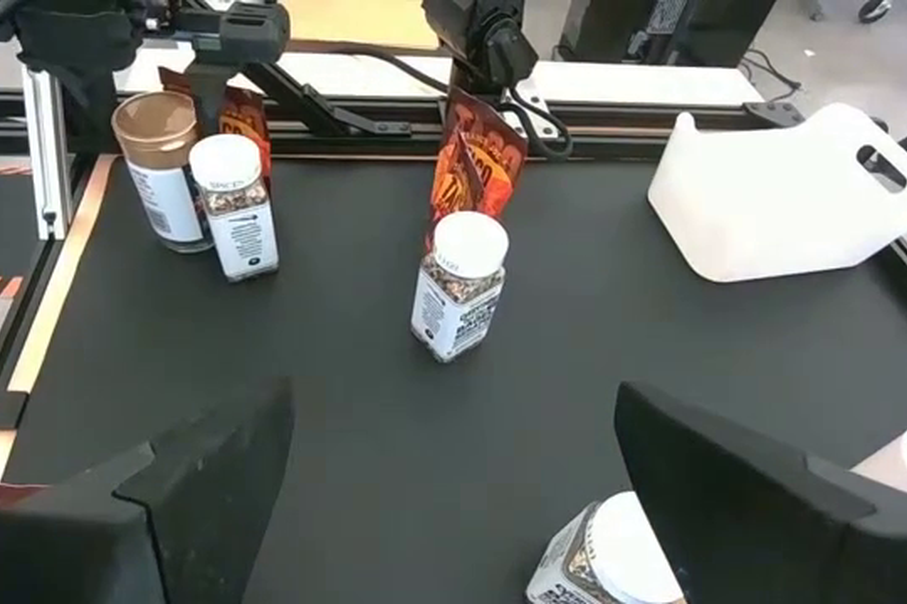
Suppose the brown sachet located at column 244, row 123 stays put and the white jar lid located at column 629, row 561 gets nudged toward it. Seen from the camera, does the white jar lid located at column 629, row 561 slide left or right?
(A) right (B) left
B
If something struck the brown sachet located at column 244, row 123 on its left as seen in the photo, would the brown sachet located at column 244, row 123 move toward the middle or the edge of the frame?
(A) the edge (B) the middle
B
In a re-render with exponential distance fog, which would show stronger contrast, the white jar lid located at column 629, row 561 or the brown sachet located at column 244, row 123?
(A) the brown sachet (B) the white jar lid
B
